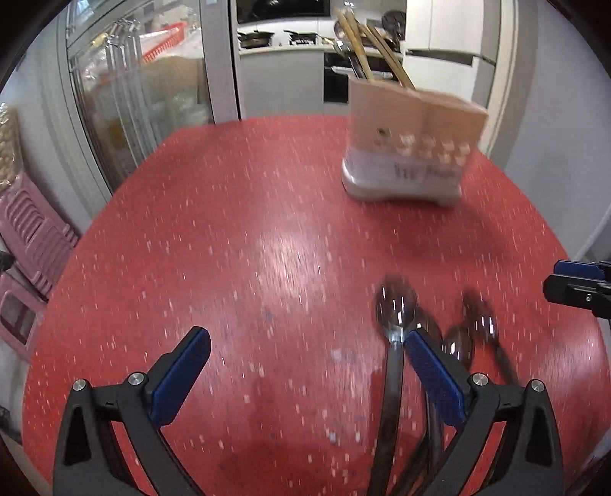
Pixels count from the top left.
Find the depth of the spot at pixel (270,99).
About 64 inches.
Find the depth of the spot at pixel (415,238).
About 9 inches.
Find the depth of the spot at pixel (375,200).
About 10 inches.
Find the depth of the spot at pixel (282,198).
About 10 inches.
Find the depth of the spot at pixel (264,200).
About 10 inches.
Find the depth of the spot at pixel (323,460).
About 4 inches.
